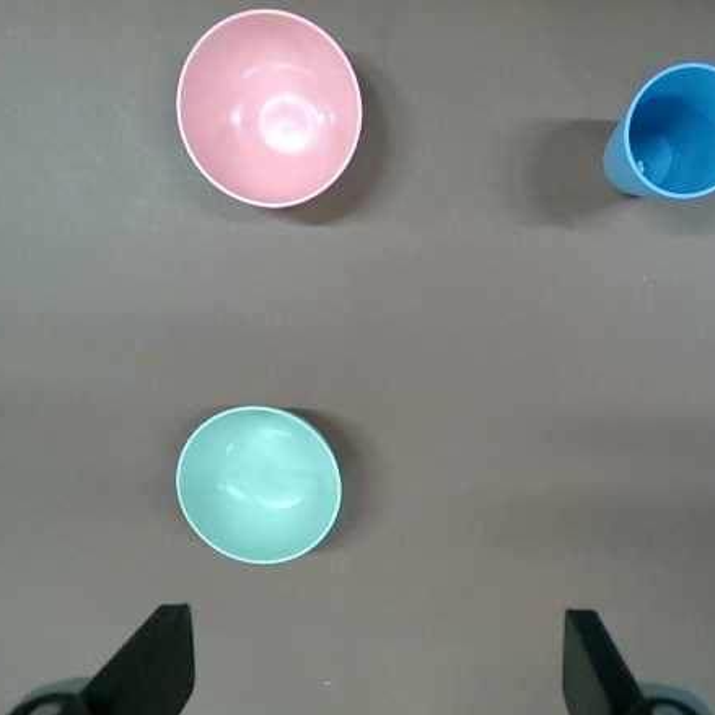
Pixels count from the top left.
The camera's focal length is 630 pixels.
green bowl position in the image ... (259, 484)
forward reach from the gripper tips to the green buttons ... not in view
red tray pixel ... not found
